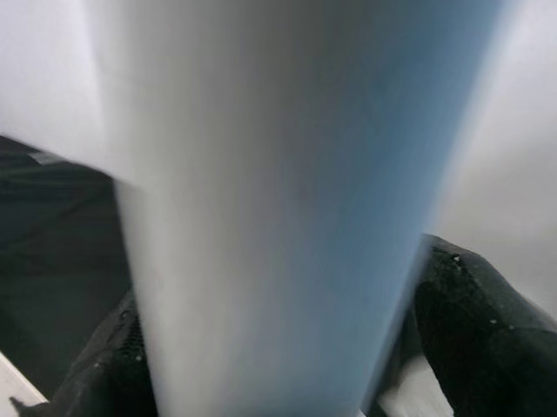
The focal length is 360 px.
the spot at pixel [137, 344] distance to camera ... 6.5 cm
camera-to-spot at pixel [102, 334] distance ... 6.7 cm
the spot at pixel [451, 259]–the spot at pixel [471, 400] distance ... 2.7 cm
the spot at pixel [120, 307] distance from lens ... 7.4 cm
